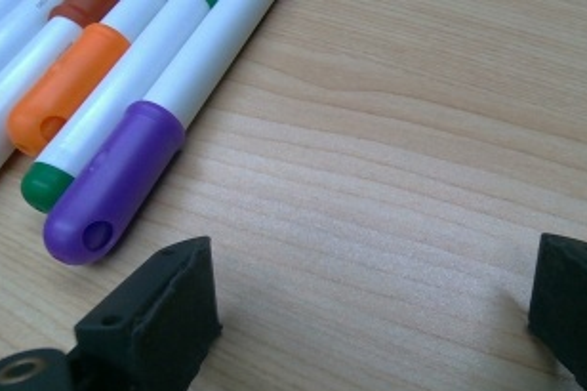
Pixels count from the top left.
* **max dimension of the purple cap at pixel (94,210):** 5 cm
